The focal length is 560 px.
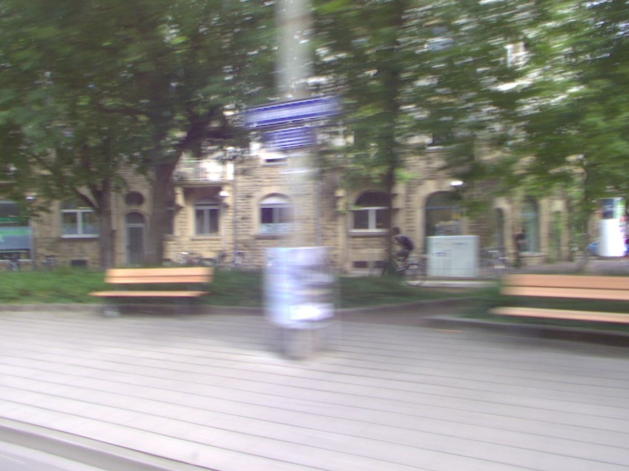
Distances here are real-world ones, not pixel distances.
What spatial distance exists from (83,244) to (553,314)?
26.3m

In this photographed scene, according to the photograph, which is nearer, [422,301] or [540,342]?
[540,342]

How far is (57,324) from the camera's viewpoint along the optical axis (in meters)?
9.20

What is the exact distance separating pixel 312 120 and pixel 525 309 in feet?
12.7

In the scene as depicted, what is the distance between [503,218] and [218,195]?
46.3 ft

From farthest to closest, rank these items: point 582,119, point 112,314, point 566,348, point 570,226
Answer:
point 570,226 → point 112,314 → point 582,119 → point 566,348

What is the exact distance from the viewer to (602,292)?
6.72 m

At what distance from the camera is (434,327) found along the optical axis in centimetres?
812

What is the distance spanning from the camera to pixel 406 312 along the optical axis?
10246 mm

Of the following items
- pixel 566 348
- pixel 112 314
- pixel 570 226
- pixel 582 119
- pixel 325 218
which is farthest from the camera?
pixel 570 226

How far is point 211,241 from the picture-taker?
2912cm

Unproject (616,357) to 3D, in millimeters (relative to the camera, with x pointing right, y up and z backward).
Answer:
(3302, -1294, -6388)

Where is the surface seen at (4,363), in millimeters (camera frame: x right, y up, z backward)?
(-3721, -1479, -6507)

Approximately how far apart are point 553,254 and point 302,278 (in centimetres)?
2673

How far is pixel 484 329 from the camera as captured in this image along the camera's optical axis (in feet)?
25.4

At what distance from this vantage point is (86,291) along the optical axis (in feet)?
35.7

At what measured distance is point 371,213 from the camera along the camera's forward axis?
91.2 ft

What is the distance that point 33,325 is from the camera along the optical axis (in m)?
9.10

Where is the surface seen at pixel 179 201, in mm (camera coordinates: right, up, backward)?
(-6854, 1694, -28261)

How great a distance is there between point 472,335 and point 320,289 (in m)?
2.35

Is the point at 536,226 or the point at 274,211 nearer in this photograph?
the point at 536,226

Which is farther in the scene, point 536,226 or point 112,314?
point 536,226

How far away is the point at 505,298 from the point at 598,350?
173 centimetres
